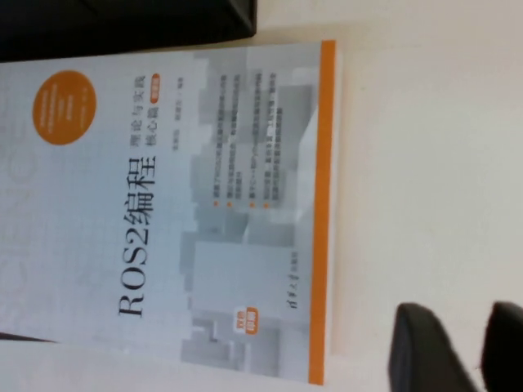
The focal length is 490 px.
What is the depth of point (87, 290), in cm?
25.3
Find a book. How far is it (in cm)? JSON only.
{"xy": [164, 205], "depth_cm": 23.9}
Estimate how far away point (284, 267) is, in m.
0.218
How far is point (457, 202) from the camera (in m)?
0.228
